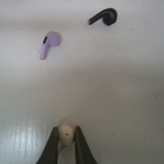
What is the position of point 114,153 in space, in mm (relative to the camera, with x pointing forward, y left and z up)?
(105, -32, -70)

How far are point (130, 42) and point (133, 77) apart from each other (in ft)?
0.133

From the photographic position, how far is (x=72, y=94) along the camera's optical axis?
0.104 metres

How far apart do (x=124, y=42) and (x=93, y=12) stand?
53 mm

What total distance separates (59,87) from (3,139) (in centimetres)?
7.9

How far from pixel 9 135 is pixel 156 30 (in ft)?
0.683

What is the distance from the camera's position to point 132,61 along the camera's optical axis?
121 millimetres

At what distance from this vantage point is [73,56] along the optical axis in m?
0.110

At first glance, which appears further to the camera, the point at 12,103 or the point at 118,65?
the point at 118,65

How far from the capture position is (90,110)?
0.347 feet

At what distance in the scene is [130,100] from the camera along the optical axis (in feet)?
0.377

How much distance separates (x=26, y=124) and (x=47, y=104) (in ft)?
0.098

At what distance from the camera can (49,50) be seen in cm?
10.5

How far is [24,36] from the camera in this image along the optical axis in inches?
4.00

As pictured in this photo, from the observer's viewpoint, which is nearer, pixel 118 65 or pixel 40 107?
pixel 40 107

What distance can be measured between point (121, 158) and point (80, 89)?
0.079 metres

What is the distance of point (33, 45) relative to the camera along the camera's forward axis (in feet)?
0.336

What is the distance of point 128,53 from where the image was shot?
0.121m

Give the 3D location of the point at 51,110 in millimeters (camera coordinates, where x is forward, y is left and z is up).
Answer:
(98, 34, -29)

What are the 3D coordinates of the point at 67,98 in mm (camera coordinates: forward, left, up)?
(103, 17, -17)
